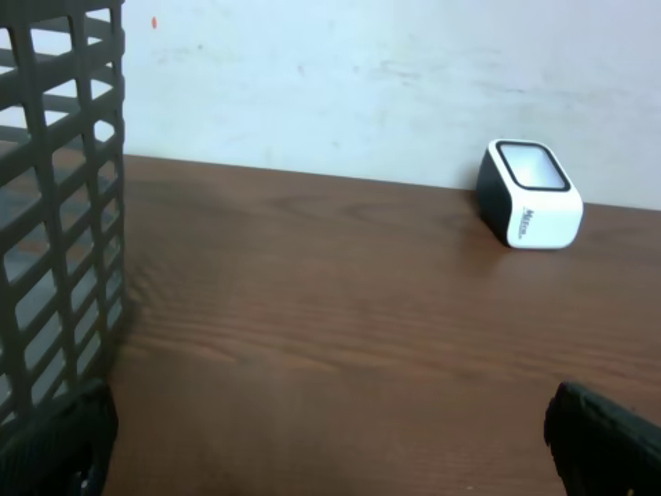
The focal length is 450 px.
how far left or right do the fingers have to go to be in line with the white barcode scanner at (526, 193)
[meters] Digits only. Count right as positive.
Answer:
0.211
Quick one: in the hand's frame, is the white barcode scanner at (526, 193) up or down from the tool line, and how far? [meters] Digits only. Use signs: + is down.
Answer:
0.085
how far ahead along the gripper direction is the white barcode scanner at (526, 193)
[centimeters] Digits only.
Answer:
38.6
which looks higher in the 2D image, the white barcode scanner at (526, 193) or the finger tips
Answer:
the white barcode scanner at (526, 193)
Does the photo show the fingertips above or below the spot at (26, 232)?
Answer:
below
